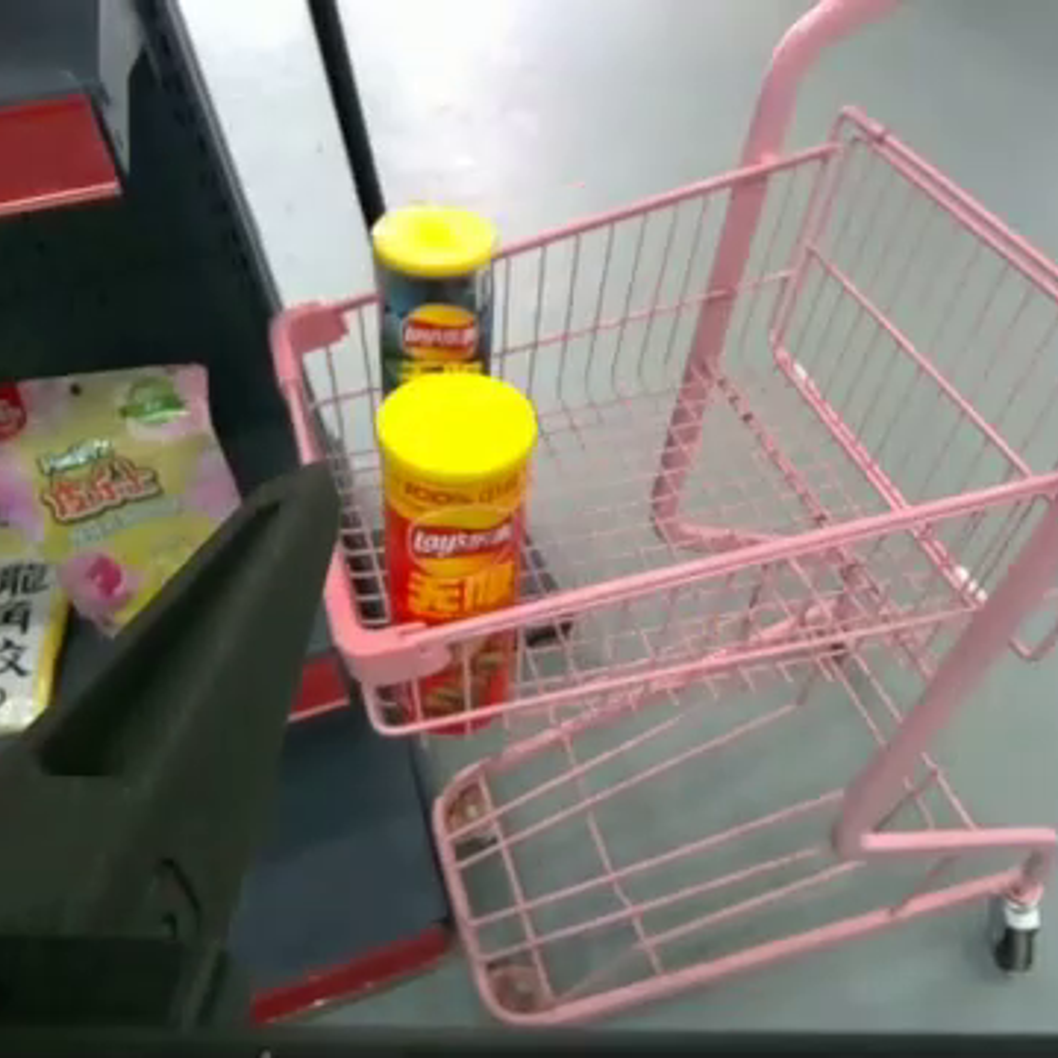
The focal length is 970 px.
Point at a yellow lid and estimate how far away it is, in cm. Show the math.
Pixel: (433, 239)
Edges: (374, 242), (495, 242)
Apparent span = 495 - 374 = 121 px
Physical span ≈ 6.7 cm
Depth = focal length × physical span / apparent span = 970 × 6.7 / 121 = 53.7 cm
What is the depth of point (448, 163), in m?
2.360
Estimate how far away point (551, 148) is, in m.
2.434
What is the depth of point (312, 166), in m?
2.241
